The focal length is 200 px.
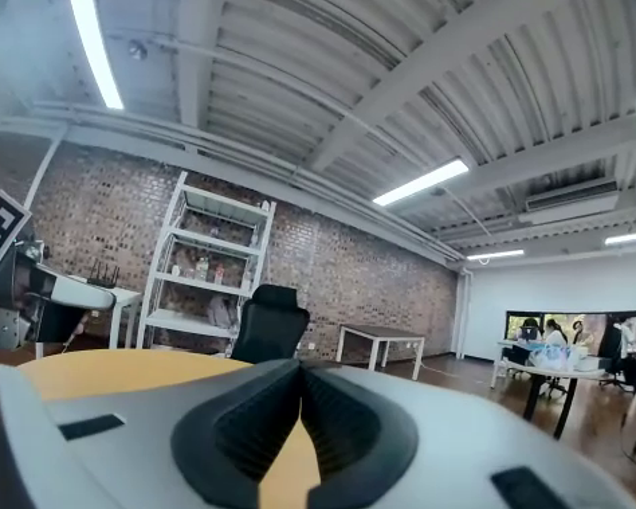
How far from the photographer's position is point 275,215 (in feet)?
7.99

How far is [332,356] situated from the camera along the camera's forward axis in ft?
8.56

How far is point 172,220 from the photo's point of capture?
1.82 m

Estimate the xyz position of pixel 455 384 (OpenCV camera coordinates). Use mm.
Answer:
(1954, 1790, 2250)

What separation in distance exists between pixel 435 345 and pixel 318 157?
4320 mm

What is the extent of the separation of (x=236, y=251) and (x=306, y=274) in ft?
3.21

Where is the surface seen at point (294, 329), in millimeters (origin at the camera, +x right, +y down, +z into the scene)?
(-139, 455, 1169)

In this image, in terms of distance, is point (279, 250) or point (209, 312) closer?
point (209, 312)

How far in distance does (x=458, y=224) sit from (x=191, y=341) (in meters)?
4.40

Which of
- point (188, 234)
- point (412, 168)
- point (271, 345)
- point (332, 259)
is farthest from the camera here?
point (332, 259)

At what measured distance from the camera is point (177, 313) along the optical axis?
5.437ft

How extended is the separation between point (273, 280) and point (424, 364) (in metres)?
3.12

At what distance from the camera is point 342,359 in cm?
268.1

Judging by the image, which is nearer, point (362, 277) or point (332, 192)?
point (332, 192)

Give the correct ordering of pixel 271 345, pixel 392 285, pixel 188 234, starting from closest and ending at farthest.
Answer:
pixel 271 345 → pixel 188 234 → pixel 392 285

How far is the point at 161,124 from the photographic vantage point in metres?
1.42

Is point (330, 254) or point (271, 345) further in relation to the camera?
point (330, 254)

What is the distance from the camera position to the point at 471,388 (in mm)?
2077

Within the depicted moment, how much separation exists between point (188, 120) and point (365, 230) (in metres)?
2.66

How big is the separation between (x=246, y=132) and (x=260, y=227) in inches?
44.29

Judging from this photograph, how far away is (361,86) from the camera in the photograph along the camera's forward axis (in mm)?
1381

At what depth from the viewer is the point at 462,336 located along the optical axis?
3903mm

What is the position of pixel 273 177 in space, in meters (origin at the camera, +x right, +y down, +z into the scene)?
(-0.560, -0.974, 2.437)
